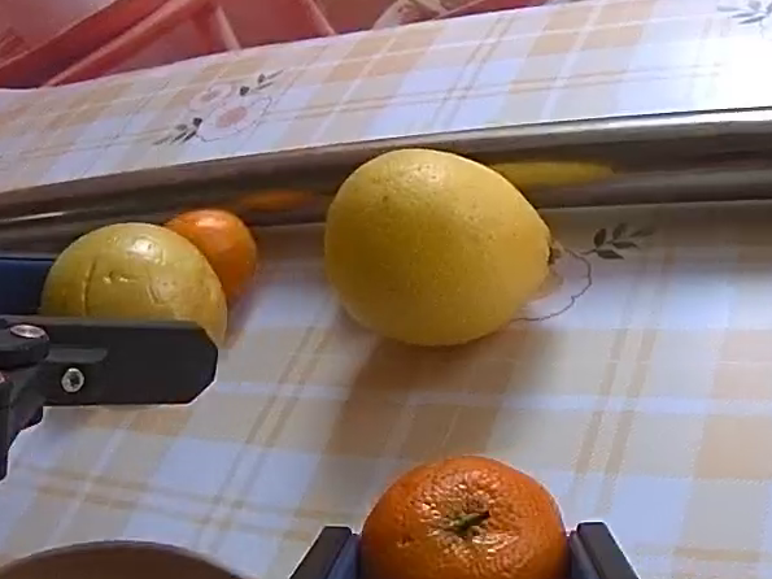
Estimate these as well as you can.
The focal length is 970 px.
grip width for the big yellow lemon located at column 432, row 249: 0.061 m.
